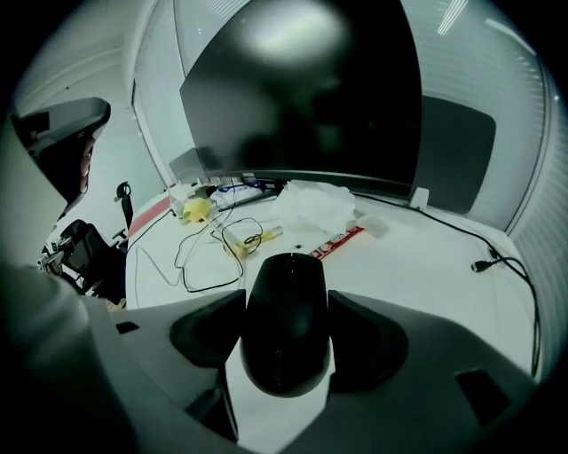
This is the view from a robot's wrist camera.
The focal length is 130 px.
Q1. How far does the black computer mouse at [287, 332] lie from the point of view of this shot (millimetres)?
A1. roughly 78 mm

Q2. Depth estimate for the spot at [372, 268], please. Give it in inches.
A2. roughly 7 in

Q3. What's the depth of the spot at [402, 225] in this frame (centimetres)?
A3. roughly 23 cm

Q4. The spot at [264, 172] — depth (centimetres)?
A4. roughly 27 cm

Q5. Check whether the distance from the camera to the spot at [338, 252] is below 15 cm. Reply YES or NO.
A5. NO

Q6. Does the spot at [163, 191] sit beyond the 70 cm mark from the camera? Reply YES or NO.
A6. YES

